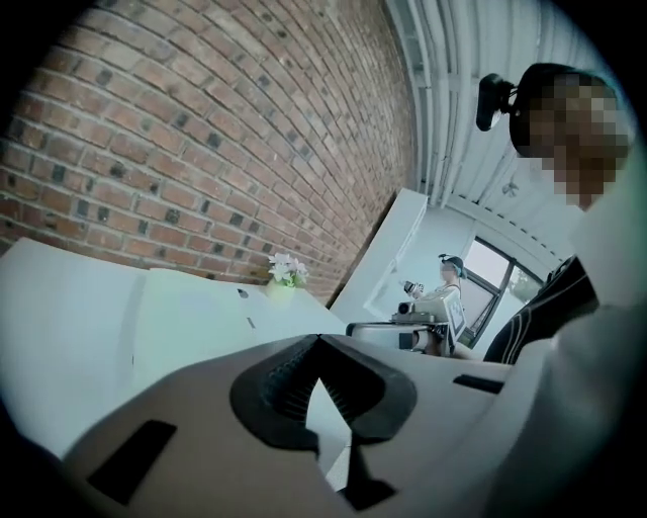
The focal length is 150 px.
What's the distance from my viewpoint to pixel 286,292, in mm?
Approximately 619 millimeters
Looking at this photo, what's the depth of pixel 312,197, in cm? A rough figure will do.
Approximately 68 centimeters
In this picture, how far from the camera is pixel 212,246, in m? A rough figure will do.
Approximately 0.45 meters
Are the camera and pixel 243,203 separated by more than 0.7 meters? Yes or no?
No
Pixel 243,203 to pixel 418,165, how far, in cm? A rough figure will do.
Approximately 218 centimeters
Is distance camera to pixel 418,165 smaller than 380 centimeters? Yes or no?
Yes
